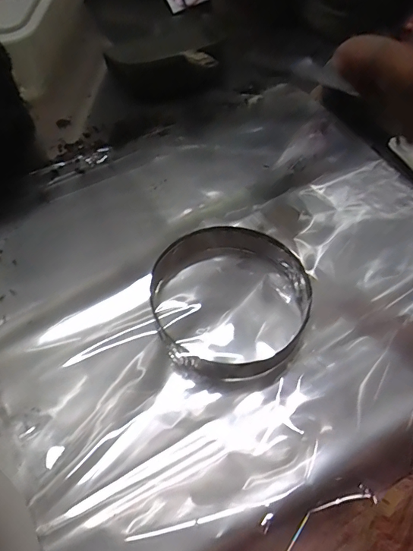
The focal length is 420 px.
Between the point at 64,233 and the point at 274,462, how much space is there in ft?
1.38

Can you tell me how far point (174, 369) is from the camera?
51.3 cm

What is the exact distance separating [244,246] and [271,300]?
3.46 inches

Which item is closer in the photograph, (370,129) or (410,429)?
(410,429)

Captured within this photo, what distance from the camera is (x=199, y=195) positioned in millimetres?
646

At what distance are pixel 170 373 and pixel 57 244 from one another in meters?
0.26

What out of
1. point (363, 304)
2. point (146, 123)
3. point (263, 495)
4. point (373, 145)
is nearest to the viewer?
point (263, 495)

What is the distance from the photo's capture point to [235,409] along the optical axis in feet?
1.57

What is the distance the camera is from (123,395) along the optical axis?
511mm

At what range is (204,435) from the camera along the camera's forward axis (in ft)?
1.54

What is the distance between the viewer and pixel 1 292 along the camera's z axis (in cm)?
56.8

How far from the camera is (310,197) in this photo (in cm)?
61.1

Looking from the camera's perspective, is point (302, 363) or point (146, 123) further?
point (146, 123)

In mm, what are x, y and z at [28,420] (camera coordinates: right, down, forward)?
(-204, 166, 487)

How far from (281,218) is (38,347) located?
1.258ft

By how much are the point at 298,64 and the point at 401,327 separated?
0.48 metres

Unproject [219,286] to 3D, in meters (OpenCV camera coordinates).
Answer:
(0.018, 0.016, 0.603)

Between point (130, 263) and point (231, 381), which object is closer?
point (231, 381)

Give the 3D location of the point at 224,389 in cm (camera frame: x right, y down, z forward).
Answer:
(2.1, 13.3, 49.4)

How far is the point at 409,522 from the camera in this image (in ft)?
0.89

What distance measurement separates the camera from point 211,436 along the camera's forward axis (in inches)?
18.40

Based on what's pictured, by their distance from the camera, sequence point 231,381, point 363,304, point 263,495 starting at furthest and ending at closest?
point 363,304 > point 231,381 > point 263,495

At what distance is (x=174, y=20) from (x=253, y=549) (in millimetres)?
1013
